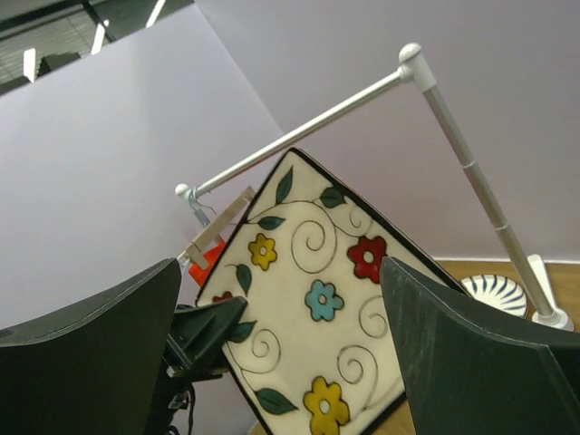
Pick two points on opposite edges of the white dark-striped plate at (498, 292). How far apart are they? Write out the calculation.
Real span ≈ 15.1 cm
Edge pixels: (466, 278), (526, 303)
Span in the image = √((526 − 466)² + (303 − 278)²) = 65 px
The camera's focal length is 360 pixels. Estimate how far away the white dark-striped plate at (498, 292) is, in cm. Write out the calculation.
Depth = focal length × real span ÷ span in the image = 360 × 15.1 ÷ 65 = 83.6 cm
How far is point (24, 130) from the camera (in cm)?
71.9
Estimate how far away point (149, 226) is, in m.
0.839
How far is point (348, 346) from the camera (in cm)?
27.8
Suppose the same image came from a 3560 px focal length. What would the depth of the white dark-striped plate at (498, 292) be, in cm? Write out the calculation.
Depth = focal length × real span ÷ span in the image = 3560 × 15.1 ÷ 65 = 827.0 cm
